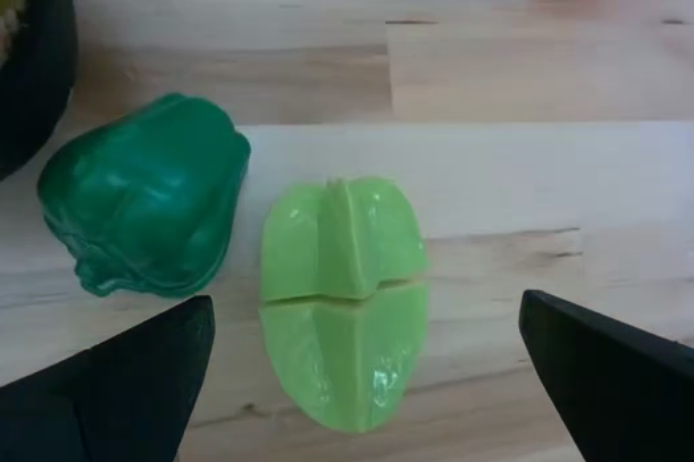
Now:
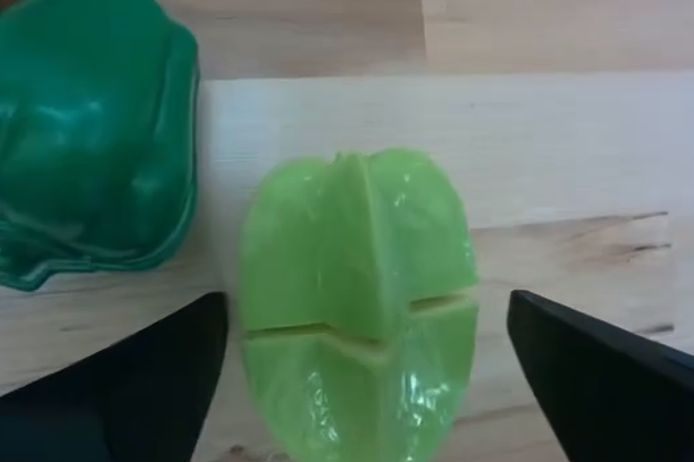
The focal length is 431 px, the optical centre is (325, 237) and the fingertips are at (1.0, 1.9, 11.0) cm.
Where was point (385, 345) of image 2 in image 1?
[360, 304]
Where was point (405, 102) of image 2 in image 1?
[379, 143]
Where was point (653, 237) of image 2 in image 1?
[570, 247]
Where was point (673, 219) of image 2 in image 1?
[584, 233]
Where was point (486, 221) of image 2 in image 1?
[441, 233]
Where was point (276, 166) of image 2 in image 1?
[284, 189]
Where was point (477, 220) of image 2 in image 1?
[434, 231]
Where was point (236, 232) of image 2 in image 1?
[258, 233]
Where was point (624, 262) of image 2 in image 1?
[548, 266]
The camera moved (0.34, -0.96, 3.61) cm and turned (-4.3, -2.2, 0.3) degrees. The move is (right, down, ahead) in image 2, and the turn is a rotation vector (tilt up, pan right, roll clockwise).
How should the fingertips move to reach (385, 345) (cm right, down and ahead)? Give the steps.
In image 1: (360, 304)
Lens distortion: small
Corrected for the turn = (360, 304) rotated by (4.3, 2.2, -0.3) degrees = (377, 271)
Parallax in y = 271 - 345 = -74 px
Pixels from centre = 271 - 237 = 34 px
Depth = (focal length * move down - pixels from centre * move ahead) / parallax = (431 * (-0.96) - 34 * 3.61) / (-74) = (-413.76 - 122.74) / (-74) = -536.5 / (-74) = 7.2 cm
Right of the camera = (x - centre x) * depth / focal length = (385 - 325) * 7.2 / 431 = 1.0 cm
Down from the camera = (y - centre y) * depth / focal length = (345 - 237) * 7.2 / 431 = 1.8 cm
Offset = (right, down, depth) - fingertips = (1.0, 1.8, 7.2) - (1.0, 1.9, 11.0) = (0.0, -0.1, -3.8) cm
Between the fingers? maybe
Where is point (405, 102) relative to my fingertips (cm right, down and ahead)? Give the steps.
In image 1: (379, 143)
Lens distortion: small
Corrected for the turn = (379, 143) rotated by (4.3, 2.2, -0.3) degrees = (397, 108)
Parallax in x = 397 - 405 = -8 px, too small to triangulate
Depth ≈ 11.4 cm
Right of the camera = (x - centre x) * depth / focal length = (405 - 325) * 11.4 / 431 = 2.1 cm
Down from the camera = (y - centre y) * depth / focal length = (102 - 237) * 11.4 / 431 = -3.6 cm
Offset = (right, down, depth) - fingertips = (2.1, -3.6, 11.4) - (1.0, 1.9, 11.0) = (1.1, -5.5, 0.4) cm
Between the fingers? no
